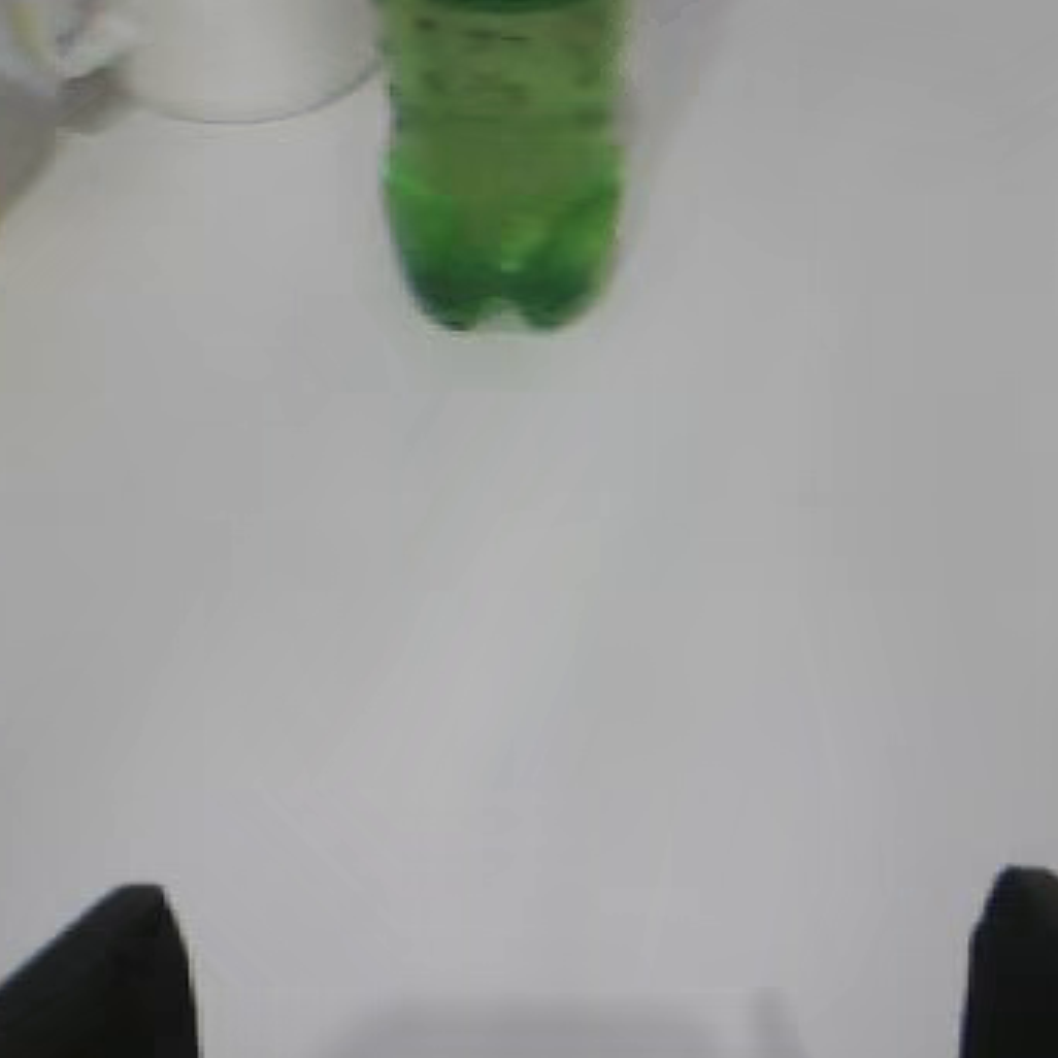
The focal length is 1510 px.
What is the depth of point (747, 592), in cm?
29.6
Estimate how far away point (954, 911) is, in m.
0.259
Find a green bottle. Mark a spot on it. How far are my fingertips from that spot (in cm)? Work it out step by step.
Where the fingertips would meet: at (592, 1001), depth ≈ 12.1 cm
Green bottle: at (508, 81), depth ≈ 28.1 cm
Ahead = object depth − fingertip depth = 28.1 − 12.1 = 16.0 cm
Right of the fingertips ≈ -1.7 cm
Down from the fingertips ≈ -13.6 cm
Distance = √(ahead² + right² + down²) = √(16.0² + (-1.7)² + (-13.6)²) = 21.1 cm
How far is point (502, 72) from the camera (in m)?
0.279
